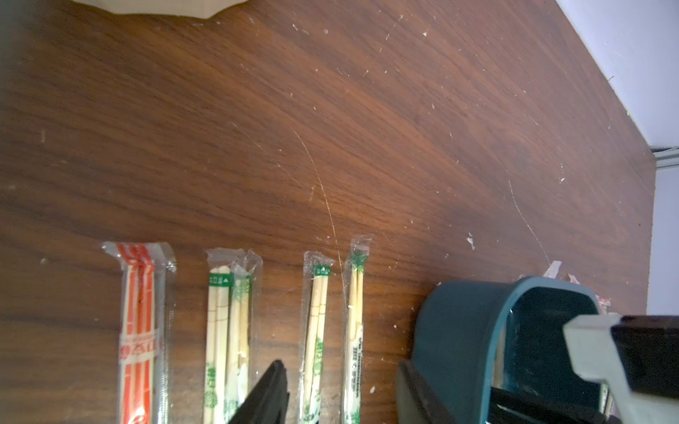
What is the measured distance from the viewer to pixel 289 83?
0.467 ft

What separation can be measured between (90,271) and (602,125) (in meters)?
0.615

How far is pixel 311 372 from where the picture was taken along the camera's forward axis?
14.5cm

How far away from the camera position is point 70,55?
0.324 feet

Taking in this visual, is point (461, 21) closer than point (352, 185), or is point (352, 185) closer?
point (352, 185)

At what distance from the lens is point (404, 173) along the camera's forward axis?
184mm

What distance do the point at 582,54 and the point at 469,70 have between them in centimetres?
27.8

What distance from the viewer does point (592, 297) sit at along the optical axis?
7.35 inches

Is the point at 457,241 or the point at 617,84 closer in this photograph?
the point at 457,241

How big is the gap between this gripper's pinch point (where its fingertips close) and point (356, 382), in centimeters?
7.8

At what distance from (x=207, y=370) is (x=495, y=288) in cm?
16.8

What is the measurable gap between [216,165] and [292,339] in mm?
100

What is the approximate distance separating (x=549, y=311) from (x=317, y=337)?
220 mm

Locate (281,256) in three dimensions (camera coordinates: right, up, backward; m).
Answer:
(-0.034, -0.015, -0.139)

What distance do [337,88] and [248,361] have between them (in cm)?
16.4

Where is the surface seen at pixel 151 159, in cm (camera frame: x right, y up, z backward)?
(-8.8, 3.0, -11.1)

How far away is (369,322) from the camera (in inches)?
6.59

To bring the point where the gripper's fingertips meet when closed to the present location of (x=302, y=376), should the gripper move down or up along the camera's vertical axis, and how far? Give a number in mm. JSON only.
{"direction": "down", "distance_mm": 32}

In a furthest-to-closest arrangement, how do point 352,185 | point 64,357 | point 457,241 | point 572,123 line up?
point 572,123, point 457,241, point 352,185, point 64,357

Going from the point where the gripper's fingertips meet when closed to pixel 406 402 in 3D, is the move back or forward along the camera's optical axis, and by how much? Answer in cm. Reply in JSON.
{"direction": "back", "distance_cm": 1.8}

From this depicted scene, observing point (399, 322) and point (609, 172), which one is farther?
point (609, 172)

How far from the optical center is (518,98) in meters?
0.263

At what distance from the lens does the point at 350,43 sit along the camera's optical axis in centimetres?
16.3

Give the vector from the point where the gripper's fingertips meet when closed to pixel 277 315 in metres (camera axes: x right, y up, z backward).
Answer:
(-0.036, 0.004, -0.041)

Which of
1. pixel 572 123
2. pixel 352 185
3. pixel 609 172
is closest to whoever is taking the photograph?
pixel 352 185

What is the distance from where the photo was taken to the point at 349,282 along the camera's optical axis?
0.159 m

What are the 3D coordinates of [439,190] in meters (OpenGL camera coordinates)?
(0.084, 0.030, -0.202)
